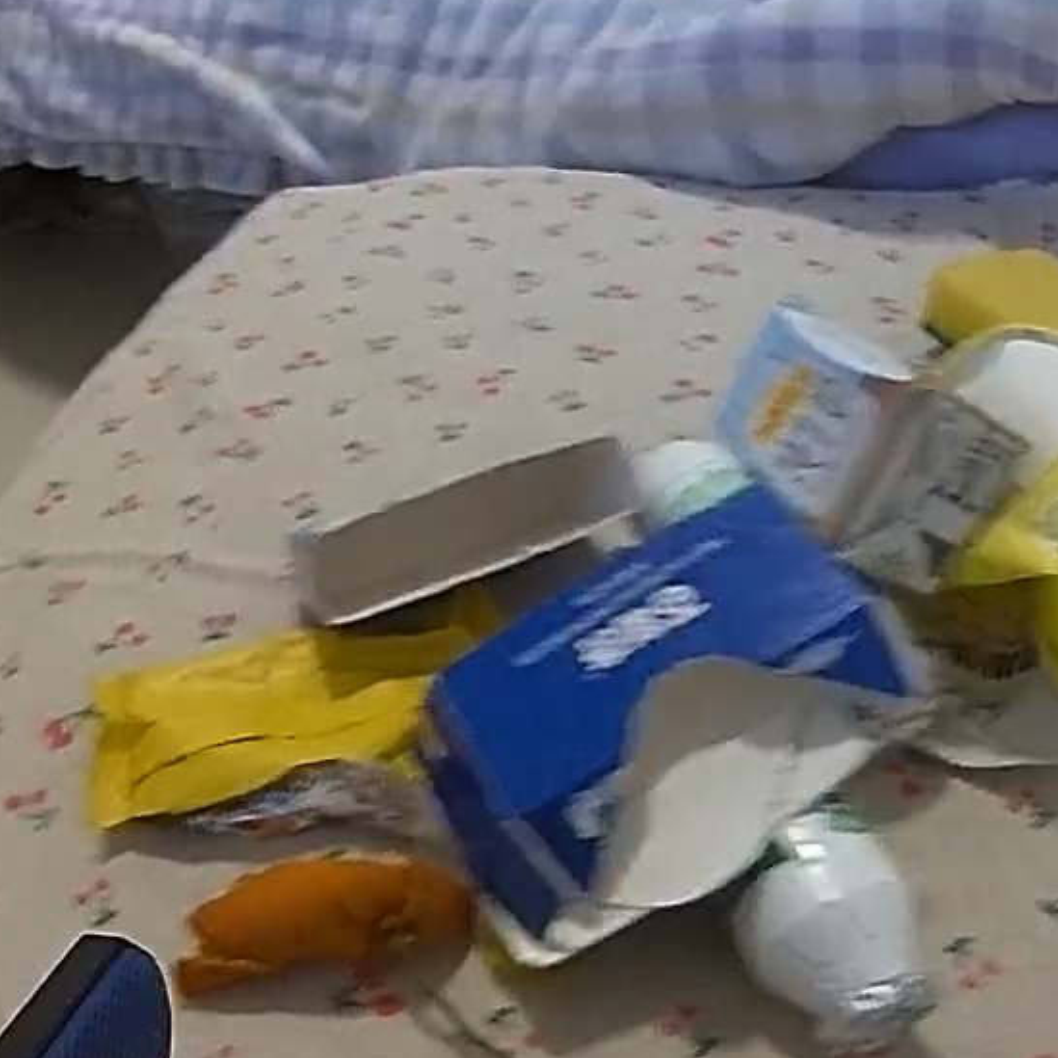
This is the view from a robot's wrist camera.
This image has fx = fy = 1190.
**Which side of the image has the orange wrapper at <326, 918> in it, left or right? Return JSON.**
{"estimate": "left"}

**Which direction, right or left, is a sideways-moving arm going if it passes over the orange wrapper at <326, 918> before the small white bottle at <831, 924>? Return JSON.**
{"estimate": "right"}

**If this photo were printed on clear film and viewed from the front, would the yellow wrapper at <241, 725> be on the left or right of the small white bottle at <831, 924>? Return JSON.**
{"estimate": "left"}

